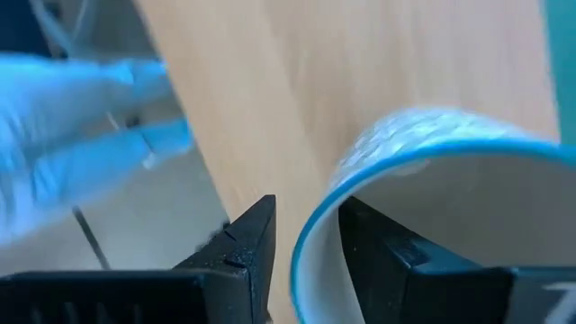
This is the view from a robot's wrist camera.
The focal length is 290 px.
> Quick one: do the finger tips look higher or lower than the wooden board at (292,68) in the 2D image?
lower
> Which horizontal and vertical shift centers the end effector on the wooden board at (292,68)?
0.7 cm left and 4.7 cm up
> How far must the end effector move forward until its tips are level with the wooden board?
roughly 7.9 cm
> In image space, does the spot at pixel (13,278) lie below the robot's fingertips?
yes
